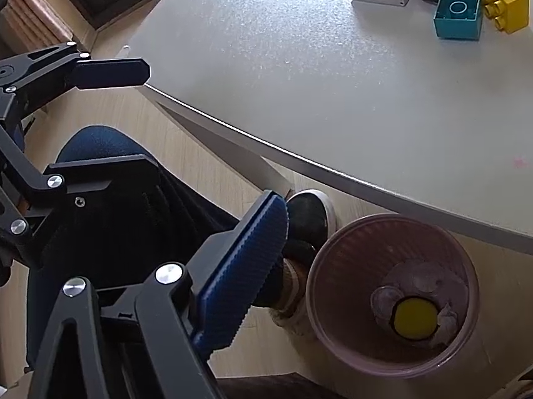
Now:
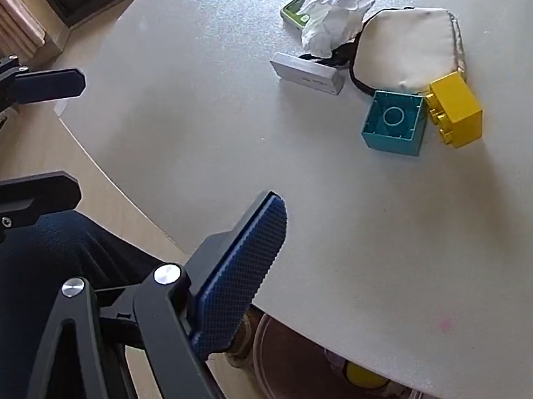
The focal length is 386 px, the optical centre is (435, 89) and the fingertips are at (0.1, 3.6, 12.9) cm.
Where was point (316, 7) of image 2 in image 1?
out of view
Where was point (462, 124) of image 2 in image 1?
[515, 5]
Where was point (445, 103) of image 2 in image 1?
out of view
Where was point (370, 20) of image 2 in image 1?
out of view
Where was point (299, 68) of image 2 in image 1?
out of view
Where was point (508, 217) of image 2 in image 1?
out of view
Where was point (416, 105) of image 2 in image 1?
out of view
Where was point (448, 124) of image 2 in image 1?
[504, 7]
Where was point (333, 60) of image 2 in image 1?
out of view
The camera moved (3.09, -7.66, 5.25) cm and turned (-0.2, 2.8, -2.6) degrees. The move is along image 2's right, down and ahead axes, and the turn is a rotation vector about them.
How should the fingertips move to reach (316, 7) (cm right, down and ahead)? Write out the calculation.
In image 1: out of view, so can't triangulate
Depth ≈ 24.6 cm
Right of the camera ≈ -8.0 cm
Down from the camera ≈ -5.5 cm
From the fingertips = (right, down, depth) − fingertips = (-8.0, -5.5, 24.6) − (0.1, 3.6, 12.9) = (-8.1, -9.1, 11.7) cm
Would closing now pinch that exact spot? no
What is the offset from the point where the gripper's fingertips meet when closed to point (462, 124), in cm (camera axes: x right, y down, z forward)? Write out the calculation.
In image 1: (515, 5)
Lens distortion: small
Without the rotation = (515, 5) rotated by (0.2, -2.8, 2.6) degrees = (499, 8)
Disparity in y = 8 − 124 = -116 px
Pixels from centre = 8 − 89 = -81 px
Depth = (focal length × move down − pixels from centre × move ahead) / disparity = (386 × (-7.66) − (-81) × 5.25) / (-116) = (-2956.76 − (-425.25)) / (-116) = -2531.51 / (-116) = 21.8 cm
Right of the camera = (x − centre x) × depth / focal length = (462 − 435) × 21.8 / 386 = 1.5 cm
Down from the camera = (y − centre y) × depth / focal length = (124 − 89) × 21.8 / 386 = 2.0 cm
From the fingertips = (right, down, depth) − fingertips = (1.5, 2.0, 21.8) − (0.1, 3.6, 12.9) = (1.4, -1.6, 8.9) cm
Would closing now pinch that exact spot? no
